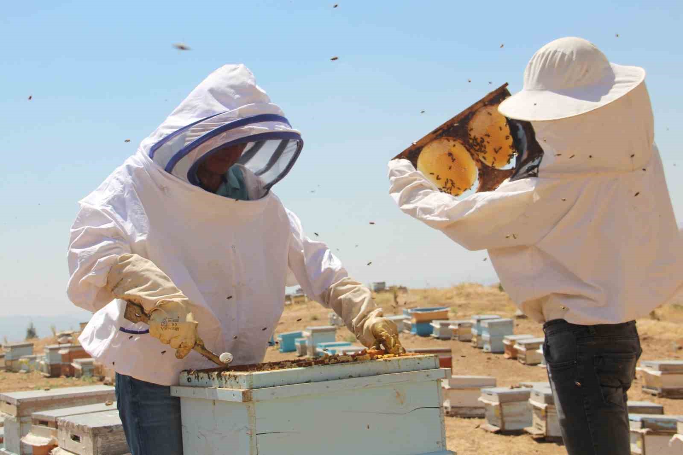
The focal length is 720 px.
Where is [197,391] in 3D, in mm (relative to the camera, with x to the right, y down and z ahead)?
(-536, 609, 2664)

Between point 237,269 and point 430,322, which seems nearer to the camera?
point 237,269

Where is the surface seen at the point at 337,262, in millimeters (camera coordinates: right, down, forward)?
(-18, 177, 3619)

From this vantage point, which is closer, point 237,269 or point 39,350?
point 237,269

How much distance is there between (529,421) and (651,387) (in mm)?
2426

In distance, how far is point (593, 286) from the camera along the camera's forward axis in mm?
3336

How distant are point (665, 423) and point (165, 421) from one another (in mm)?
4096

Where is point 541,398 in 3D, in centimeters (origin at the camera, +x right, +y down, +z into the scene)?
(197, 170, 711)

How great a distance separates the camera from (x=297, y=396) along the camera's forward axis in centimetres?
246

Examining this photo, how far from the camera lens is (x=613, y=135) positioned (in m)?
3.35

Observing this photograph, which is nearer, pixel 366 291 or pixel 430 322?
pixel 366 291

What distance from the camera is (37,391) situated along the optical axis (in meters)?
5.55

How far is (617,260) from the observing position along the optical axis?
335 centimetres

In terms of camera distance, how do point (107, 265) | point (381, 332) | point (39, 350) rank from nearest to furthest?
point (107, 265)
point (381, 332)
point (39, 350)

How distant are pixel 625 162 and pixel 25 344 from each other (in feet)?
49.3

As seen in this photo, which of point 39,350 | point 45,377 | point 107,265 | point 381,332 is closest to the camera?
point 107,265

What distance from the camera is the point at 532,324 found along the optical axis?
16.0 m

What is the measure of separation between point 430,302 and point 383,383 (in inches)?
768

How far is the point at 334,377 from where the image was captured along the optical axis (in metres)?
2.57

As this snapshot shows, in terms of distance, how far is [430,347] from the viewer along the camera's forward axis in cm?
1330

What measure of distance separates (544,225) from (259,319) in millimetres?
1419

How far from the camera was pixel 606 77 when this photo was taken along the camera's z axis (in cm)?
348

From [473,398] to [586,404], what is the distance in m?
5.27
